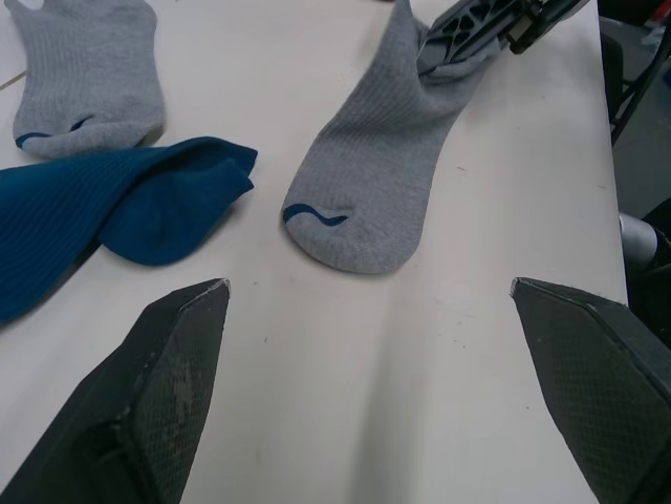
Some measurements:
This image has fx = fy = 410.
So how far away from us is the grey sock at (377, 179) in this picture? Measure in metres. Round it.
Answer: ~0.23m
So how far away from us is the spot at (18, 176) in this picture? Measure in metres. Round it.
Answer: ~0.18m
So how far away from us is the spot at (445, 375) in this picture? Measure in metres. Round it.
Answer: ~0.18m
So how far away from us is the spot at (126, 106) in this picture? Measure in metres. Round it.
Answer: ~0.25m
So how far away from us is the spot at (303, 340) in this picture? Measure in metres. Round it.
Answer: ~0.18m
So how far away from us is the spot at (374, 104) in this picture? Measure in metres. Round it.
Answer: ~0.21m
